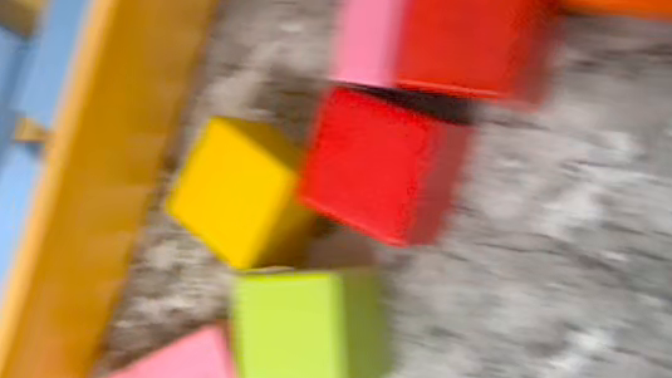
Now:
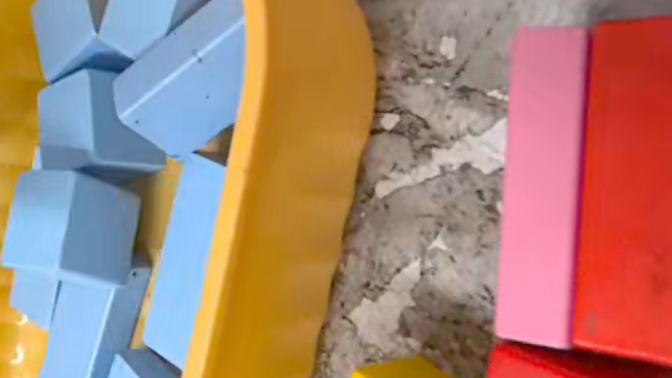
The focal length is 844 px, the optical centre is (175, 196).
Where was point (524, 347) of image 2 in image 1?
[355, 87]
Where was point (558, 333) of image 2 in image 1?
[382, 74]
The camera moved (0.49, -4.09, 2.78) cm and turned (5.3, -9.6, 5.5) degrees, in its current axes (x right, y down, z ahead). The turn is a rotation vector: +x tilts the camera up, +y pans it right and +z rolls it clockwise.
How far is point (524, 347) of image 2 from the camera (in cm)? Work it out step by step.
In image 1: (355, 87)
Lens distortion: small, but non-square pixels can throw off triangulation
Depth by eye ≈ 17.7 cm
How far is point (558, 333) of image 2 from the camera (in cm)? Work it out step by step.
In image 1: (382, 74)
Lens distortion: small, but non-square pixels can throw off triangulation
Depth by eye ≈ 16.9 cm
